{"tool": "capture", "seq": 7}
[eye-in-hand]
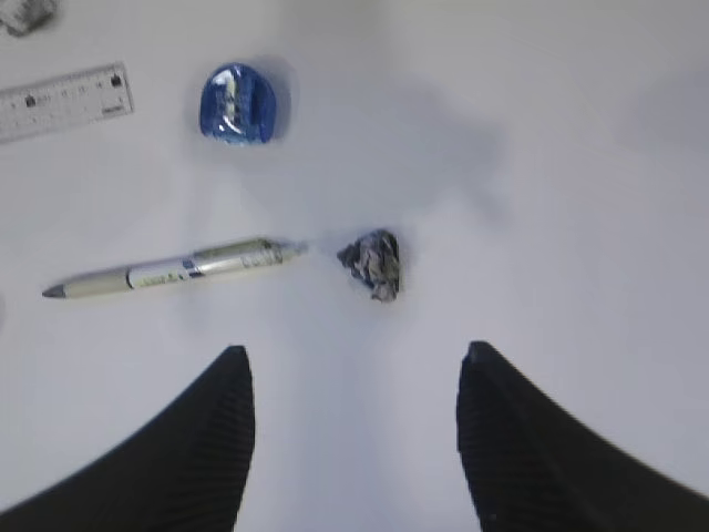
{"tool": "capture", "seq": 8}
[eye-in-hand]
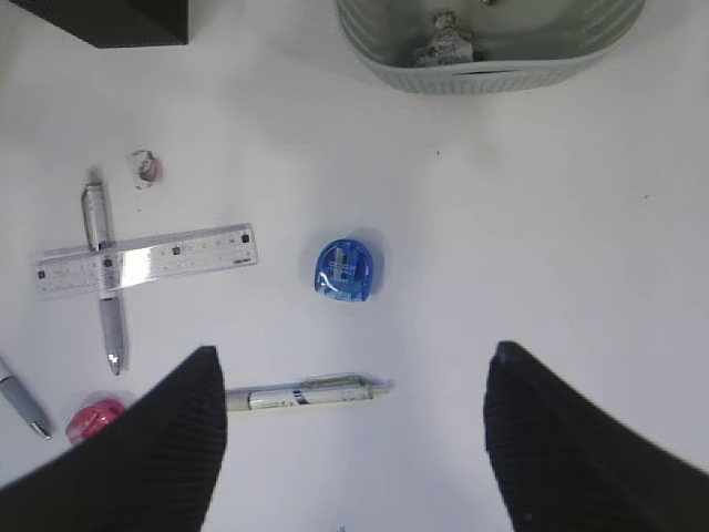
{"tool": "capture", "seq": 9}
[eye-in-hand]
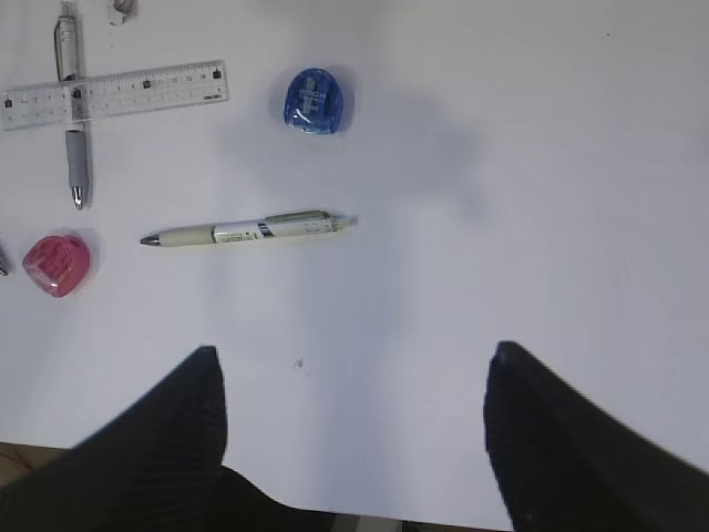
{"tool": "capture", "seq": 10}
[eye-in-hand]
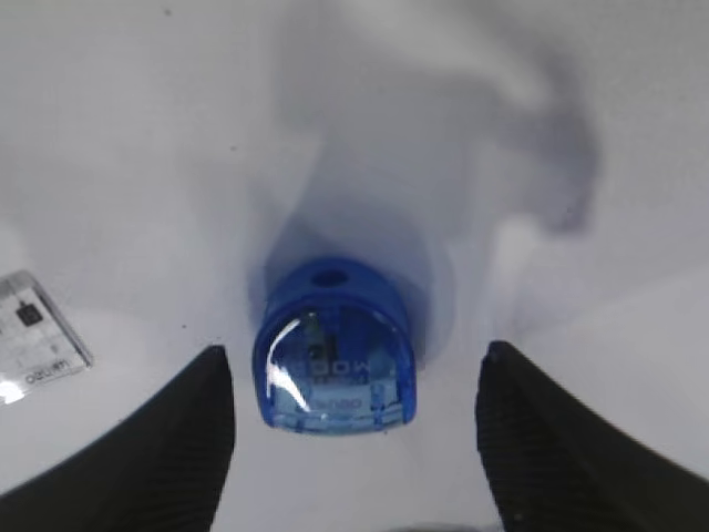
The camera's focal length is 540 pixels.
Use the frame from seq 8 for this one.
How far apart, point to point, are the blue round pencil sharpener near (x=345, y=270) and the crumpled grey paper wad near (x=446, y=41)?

Approximately 16 cm.

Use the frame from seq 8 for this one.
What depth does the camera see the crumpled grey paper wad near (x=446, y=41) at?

Maybe 34 cm.

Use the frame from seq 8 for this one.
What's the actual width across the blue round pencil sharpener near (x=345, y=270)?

About 4 cm across.

